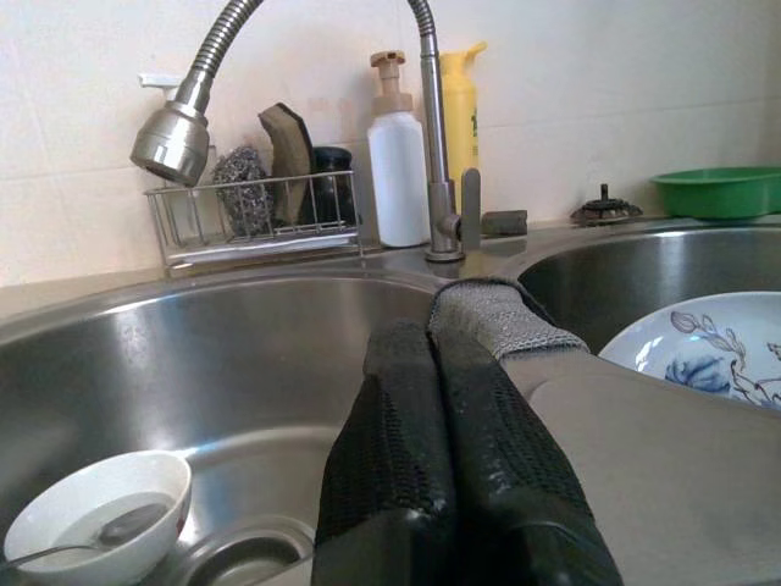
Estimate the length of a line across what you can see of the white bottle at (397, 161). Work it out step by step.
Real size ≈ 19.1 cm
Edge pixels: (386, 51), (407, 245)
Size in the image = sqrt((407 - 386)^2 + (245 - 51)^2) = 195 px
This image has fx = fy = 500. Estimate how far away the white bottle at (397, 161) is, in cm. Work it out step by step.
Distance from the camera = focal length * real size / size in the image = 500 * 19.1 / 195 = 49.0 cm
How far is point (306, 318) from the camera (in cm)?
47.6
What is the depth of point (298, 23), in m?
0.512
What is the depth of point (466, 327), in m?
0.322
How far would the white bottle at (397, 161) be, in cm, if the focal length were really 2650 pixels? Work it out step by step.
Distance from the camera = focal length * real size / size in the image = 2650 * 19.1 / 195 = 259.6 cm
